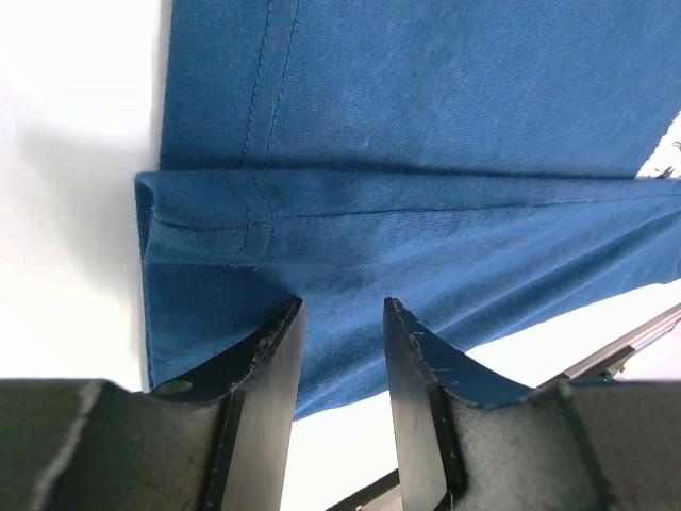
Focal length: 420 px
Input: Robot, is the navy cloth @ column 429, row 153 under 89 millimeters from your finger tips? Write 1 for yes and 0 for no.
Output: 1
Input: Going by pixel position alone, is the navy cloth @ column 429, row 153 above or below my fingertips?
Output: above
